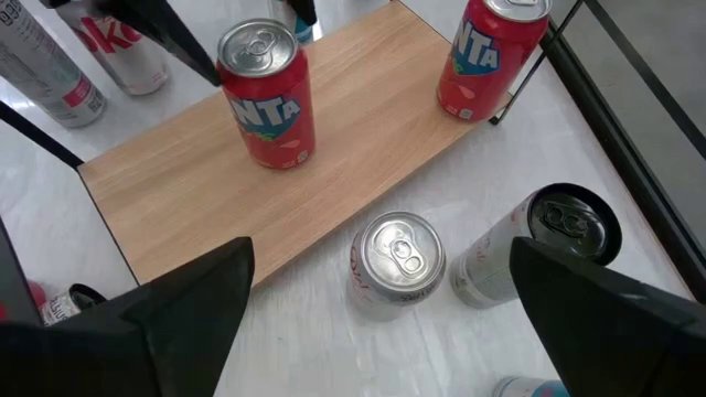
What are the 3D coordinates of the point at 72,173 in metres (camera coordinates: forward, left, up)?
(0.378, 0.300, 0.028)

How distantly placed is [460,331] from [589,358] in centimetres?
27.0

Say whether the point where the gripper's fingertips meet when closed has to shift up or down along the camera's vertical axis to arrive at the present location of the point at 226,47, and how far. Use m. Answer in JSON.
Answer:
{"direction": "up", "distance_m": 0.120}

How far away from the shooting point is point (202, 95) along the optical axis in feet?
1.40

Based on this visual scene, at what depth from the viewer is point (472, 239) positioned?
0.37 m

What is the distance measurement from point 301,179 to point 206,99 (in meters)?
0.14

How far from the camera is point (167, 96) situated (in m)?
0.42

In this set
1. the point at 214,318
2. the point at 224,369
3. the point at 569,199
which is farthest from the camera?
the point at 224,369

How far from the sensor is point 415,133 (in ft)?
1.17

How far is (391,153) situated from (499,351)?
0.21 m

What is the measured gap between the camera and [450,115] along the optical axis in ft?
1.21

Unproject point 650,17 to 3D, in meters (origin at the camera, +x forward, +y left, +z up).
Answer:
(1.404, -1.174, 0.721)

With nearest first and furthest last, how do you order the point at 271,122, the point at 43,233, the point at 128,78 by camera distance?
the point at 271,122, the point at 43,233, the point at 128,78

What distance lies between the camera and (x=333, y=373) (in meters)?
0.31

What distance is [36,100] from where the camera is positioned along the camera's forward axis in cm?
35.2

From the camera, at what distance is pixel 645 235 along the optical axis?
374mm

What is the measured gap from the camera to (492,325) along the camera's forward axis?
332 millimetres

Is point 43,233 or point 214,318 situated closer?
point 214,318

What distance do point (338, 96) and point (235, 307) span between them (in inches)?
12.25

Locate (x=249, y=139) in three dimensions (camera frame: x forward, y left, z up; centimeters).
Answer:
(29.4, 8.5, 4.9)

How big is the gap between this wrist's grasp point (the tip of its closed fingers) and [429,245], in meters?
0.13

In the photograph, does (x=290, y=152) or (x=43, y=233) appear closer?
(x=290, y=152)

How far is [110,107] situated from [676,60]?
6.291ft

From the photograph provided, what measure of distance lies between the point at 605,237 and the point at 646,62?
1.71 meters

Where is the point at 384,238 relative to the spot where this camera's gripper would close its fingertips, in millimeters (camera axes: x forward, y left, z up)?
(127, -10, -7)

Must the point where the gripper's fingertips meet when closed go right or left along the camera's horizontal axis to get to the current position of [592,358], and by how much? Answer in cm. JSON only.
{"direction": "right", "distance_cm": 4.1}
